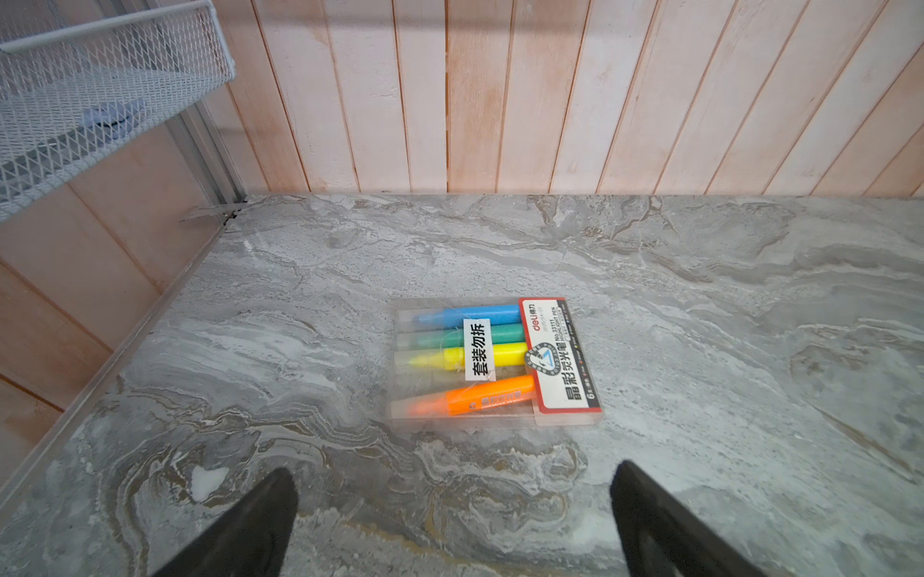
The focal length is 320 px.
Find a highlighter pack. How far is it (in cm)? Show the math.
Position in the image: (489, 365)
Opposite edges: (392, 365), (584, 360)
Size in pixels = sqrt((584 - 392)^2 + (365 - 360)^2) = 192 px
True size ≈ 13.6 cm
Distance from the camera = focal length * true size / size in pixels = 320 * 13.6 / 192 = 22.7 cm
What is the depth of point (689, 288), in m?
0.294
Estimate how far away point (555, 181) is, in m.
0.430
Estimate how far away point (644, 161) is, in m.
0.413
